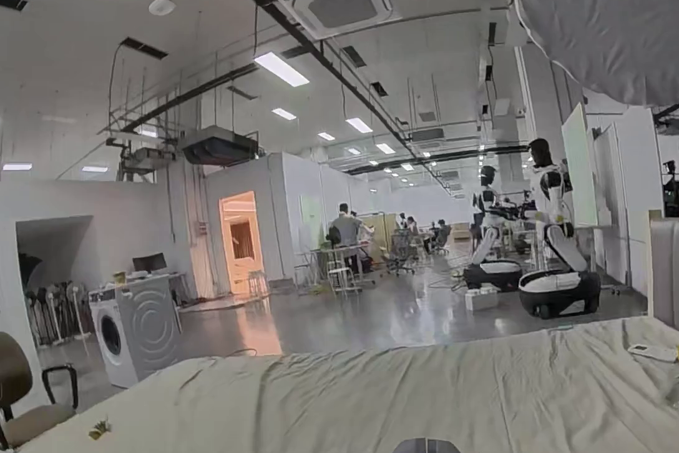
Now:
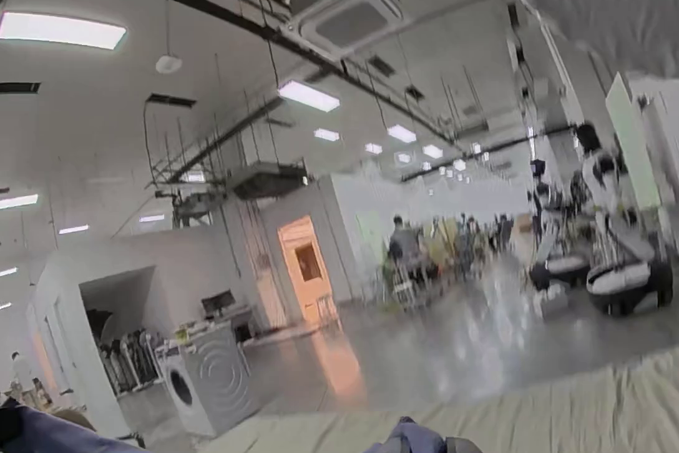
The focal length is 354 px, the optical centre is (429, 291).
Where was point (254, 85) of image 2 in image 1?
[227, 50]
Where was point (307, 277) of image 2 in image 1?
[238, 254]
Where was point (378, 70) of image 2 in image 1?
[351, 60]
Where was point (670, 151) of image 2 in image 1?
[613, 179]
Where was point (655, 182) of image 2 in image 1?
[596, 206]
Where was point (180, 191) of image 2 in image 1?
[131, 143]
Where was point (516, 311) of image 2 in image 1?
[445, 306]
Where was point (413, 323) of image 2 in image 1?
[341, 308]
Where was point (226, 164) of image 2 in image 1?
[181, 124]
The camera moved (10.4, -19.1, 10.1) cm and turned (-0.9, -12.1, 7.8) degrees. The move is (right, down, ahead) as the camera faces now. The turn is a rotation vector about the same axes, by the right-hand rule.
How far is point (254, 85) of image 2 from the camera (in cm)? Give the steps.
In image 1: (227, 50)
Lens distortion: too large to triangulate
Depth by eye ≈ 569.1 cm
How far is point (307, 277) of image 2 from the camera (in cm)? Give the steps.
In image 1: (238, 254)
Lens distortion: too large to triangulate
Depth by eye ≈ 785.6 cm
